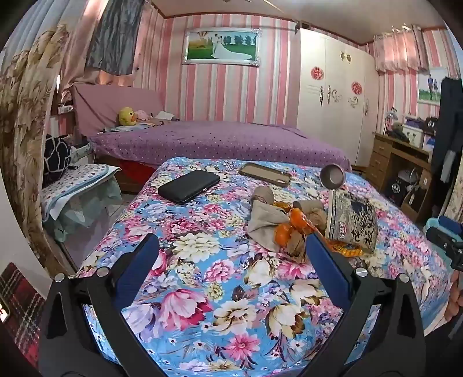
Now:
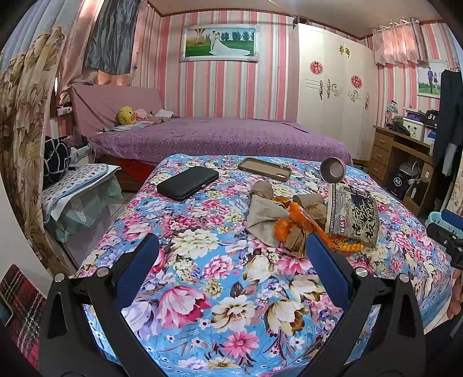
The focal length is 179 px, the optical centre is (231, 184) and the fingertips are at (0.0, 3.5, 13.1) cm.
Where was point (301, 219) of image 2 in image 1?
[302, 224]
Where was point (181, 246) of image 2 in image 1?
[183, 249]
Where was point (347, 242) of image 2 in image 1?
[347, 247]
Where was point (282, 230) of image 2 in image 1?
[283, 235]
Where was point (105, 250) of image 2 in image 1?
[106, 251]
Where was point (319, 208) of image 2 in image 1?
[319, 214]
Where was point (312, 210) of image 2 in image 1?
[312, 216]
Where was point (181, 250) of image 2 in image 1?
[183, 254]
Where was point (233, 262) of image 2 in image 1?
[234, 266]
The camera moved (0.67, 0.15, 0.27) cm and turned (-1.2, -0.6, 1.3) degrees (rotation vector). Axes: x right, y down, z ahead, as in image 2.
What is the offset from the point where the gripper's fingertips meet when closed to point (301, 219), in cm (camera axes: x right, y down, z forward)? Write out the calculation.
In image 1: (302, 224)
Lens distortion: small
With the camera's turn undone = (302, 224) rotated by (1.2, 0.6, -1.3) degrees = (305, 219)
Disparity in x = 305 - 301 = 4 px, too small to triangulate
Depth ≈ 21.9 cm
Right of the camera ≈ 9.2 cm
Down from the camera ≈ 4.5 cm
Offset = (right, down, depth) - fingertips = (9.2, 4.5, 21.9) - (0.0, 3.5, 13.1) = (9.2, 1.0, 8.8) cm
Would closing now pinch that exact spot? no
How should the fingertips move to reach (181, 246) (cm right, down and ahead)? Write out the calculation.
In image 1: (183, 249)
Lens distortion: small
With the camera's turn undone = (183, 249) rotated by (1.2, 0.6, -1.3) degrees = (187, 246)
Disparity in x = 187 - 181 = 6 px, too small to triangulate
Depth ≈ 23.1 cm
Right of the camera ≈ -6.9 cm
Down from the camera ≈ 8.5 cm
Offset = (right, down, depth) - fingertips = (-6.9, 8.5, 23.1) - (0.0, 3.5, 13.1) = (-6.9, 5.0, 10.0) cm
Would closing now pinch that exact spot? no
